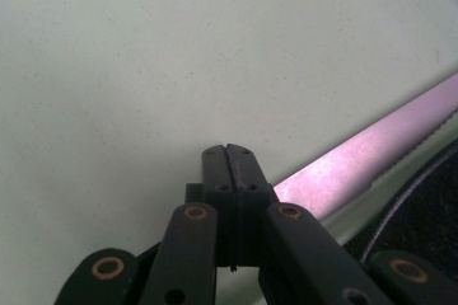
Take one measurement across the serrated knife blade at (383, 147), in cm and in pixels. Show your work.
Real size: about 1.7 cm
Opposite edges: (369, 126), (393, 163)
Size in the image = sqrt((393 - 369)^2 + (163 - 126)^2) = 44 px
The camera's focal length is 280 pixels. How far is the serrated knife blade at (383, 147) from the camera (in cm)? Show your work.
Distance = focal length * real size / size in the image = 280 * 1.7 / 44 = 10.8 cm
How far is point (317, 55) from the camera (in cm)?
11.3
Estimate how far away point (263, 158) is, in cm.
11.3
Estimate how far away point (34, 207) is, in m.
0.116
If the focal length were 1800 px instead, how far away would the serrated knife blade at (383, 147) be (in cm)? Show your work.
Distance = focal length * real size / size in the image = 1800 * 1.7 / 44 = 69.5 cm
